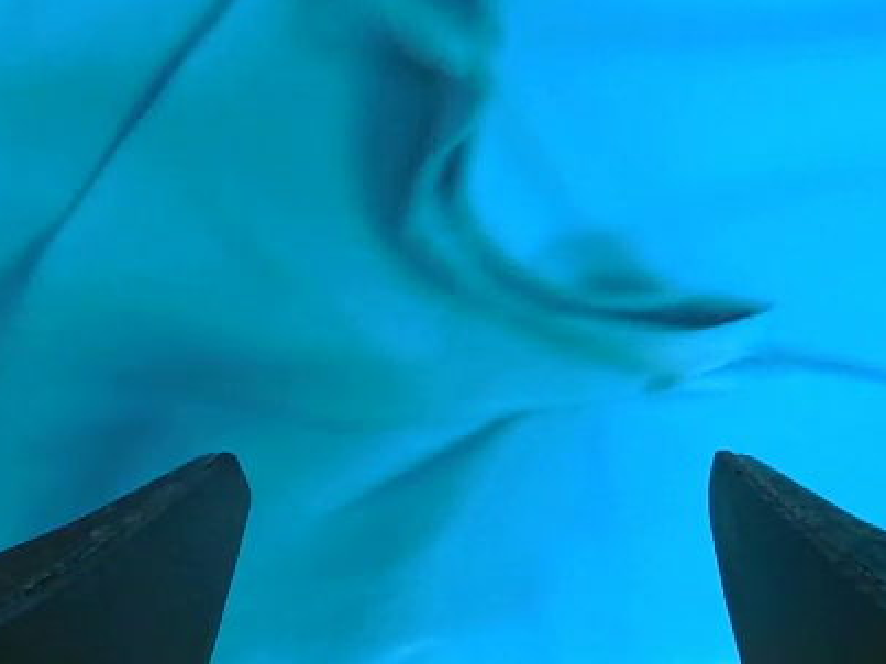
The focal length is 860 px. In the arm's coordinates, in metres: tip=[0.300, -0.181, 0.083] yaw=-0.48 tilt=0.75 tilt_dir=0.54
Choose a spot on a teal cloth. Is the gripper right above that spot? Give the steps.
Teal cloth: pixel (471, 183)
Spot straight below the gripper: (370, 384)
Offset right in the image ≈ 0.026 m
Offset up in the image ≈ 0.046 m
Image right, in the arm's axes = (cos(yaw), sin(yaw)) = (cos(-0.48), sin(-0.48)) = (0.887, -0.462)
Image up, in the arm's axes = (-sin(yaw), cos(yaw)) = (0.462, 0.887)
Move = offset right × image right + offset up × image up = 0.026 × (0.887, -0.462) + 0.046 × (0.462, 0.887) = (0.044, 0.029) m
Target = tip + move = (0.300, -0.181) + (0.044, 0.029) = (0.344, -0.152) m
Distance to move = √(0.044² + 0.029²) = 0.053 m
Lined up (within 0.02 m)? 0.053 ≥ 0.02, so no
